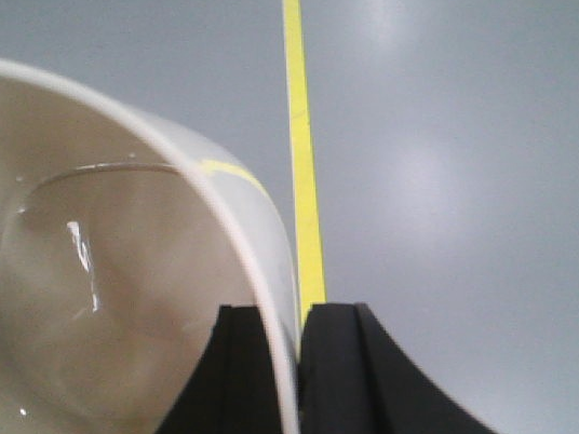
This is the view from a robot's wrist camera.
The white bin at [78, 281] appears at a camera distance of 19.8 centimetres.
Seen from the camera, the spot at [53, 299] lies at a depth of 19.3 centimetres.
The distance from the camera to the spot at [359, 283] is 119.6 centimetres.
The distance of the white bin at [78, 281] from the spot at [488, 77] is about 148.1 centimetres.
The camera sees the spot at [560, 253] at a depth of 116.9 centimetres.
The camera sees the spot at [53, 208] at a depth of 18.8 centimetres.
